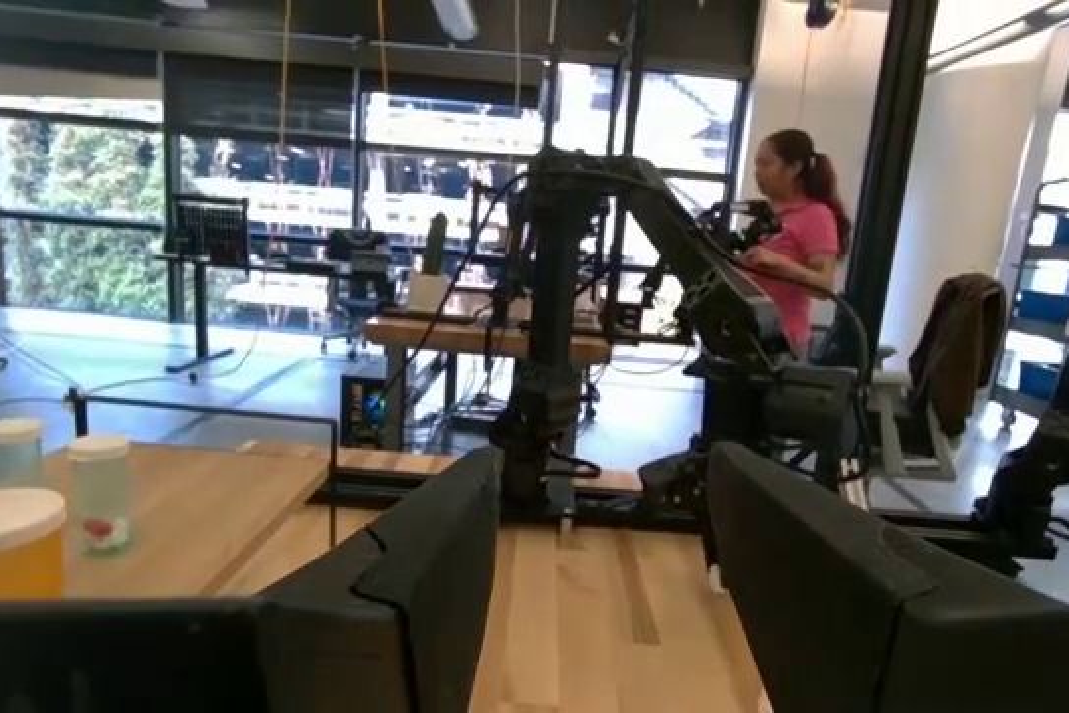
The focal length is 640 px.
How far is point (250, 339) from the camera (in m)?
3.95
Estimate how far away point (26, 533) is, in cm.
23.9
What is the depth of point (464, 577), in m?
0.08
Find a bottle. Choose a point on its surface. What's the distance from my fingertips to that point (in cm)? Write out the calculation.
Where the fingertips would meet: pixel (602, 474), depth ≈ 11.0 cm
Bottle: pixel (97, 452), depth ≈ 32.9 cm
Forward = object depth - fingertip depth = 32.9 - 11.0 = 21.9 cm
Right of the fingertips ≈ -24.1 cm
Down from the fingertips ≈ 2.8 cm
Total distance = √(forward² + right² + down²) = √(21.9² + (-24.1)² + 2.8²) = 32.7 cm
